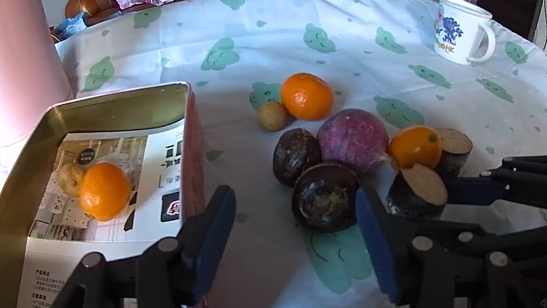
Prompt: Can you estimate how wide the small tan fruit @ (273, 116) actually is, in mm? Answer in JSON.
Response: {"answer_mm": 26}

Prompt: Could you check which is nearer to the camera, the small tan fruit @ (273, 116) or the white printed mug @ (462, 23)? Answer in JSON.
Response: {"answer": "small tan fruit"}

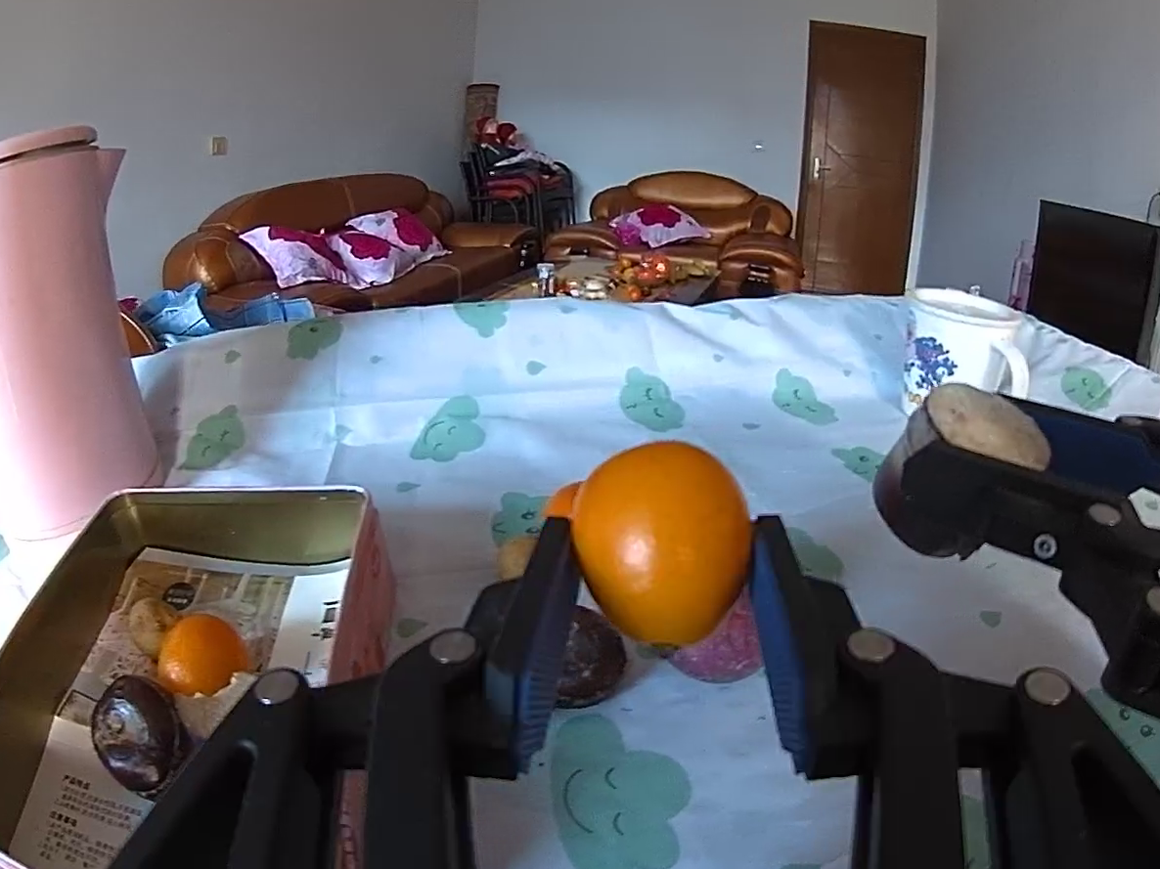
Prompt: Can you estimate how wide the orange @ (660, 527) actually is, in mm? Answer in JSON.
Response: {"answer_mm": 32}

